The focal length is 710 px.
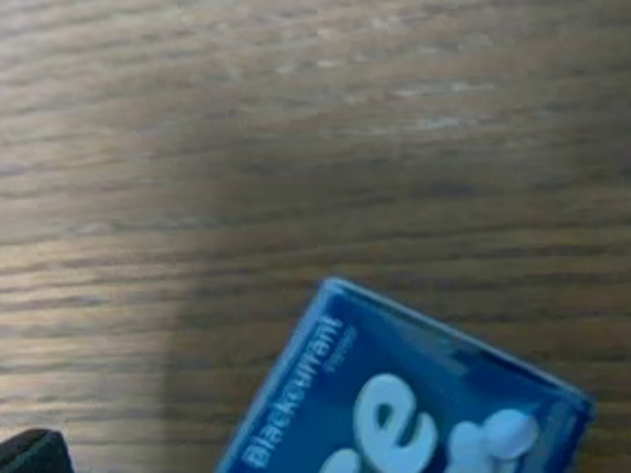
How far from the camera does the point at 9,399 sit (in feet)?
0.449

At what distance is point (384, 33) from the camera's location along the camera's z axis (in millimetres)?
122

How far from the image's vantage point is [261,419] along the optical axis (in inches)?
3.56

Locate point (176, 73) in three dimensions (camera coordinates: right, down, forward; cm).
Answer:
(-2.5, -3.0, 13.5)

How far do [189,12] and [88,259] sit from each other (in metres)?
0.050

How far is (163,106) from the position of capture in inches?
5.33

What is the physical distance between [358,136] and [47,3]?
2.89 inches

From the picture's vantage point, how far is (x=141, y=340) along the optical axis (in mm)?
129

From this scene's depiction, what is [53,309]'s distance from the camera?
0.448ft

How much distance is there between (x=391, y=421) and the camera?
0.085 m

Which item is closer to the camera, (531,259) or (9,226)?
(531,259)

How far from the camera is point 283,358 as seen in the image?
9.4 centimetres

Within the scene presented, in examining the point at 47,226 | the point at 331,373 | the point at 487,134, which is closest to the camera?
the point at 331,373

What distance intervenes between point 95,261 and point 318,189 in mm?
44

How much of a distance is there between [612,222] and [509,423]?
0.040m

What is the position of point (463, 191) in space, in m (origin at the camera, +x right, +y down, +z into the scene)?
(0.024, -0.007, 0.114)

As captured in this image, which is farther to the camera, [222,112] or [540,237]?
[222,112]

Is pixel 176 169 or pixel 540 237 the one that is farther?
pixel 176 169

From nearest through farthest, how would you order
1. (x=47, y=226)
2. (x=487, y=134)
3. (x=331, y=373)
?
(x=331, y=373) → (x=487, y=134) → (x=47, y=226)

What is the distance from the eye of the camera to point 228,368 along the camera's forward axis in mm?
123

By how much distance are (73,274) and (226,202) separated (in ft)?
0.107

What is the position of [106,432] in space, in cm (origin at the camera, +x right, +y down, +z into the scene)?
(-3.6, 3.4, 12.9)

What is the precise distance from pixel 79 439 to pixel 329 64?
0.079 m
